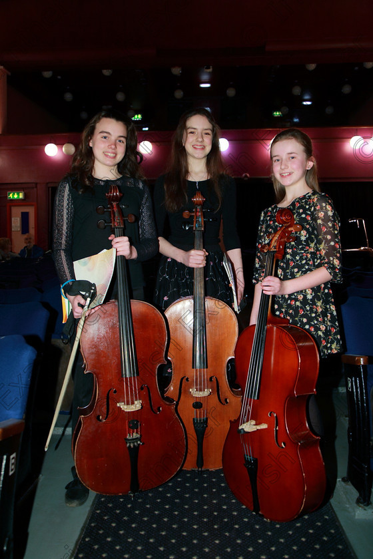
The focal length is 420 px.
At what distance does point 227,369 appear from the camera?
1.79 m

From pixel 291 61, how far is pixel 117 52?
8.91 feet

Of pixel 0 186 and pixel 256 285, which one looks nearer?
pixel 256 285

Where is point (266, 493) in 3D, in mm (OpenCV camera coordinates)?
(277, 738, 1453)

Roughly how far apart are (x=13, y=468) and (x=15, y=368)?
32cm

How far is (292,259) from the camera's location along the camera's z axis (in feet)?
5.57

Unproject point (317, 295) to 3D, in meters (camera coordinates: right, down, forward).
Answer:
(0.52, 0.07, 1.68)

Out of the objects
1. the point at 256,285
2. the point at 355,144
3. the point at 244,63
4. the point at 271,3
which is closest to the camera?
the point at 256,285

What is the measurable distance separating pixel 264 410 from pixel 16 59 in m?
7.06

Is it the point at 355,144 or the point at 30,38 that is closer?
the point at 30,38

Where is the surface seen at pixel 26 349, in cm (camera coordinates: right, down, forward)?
(-49, 22, 130)

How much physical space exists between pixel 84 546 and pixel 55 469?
2.05 ft

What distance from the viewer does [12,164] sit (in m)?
9.67

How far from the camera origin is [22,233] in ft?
33.3

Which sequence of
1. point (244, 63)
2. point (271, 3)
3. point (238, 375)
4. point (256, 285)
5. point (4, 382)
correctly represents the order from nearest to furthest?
point (4, 382) < point (238, 375) < point (256, 285) < point (271, 3) < point (244, 63)

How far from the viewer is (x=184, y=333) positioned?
1.75m

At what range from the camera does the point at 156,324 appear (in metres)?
1.63

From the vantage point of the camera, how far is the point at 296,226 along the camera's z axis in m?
1.56

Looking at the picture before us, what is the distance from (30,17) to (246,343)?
6779 millimetres

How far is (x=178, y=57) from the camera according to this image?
6633 mm

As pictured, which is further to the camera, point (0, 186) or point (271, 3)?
point (0, 186)

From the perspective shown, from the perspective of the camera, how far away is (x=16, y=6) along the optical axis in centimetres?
626

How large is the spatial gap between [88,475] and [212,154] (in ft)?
4.85
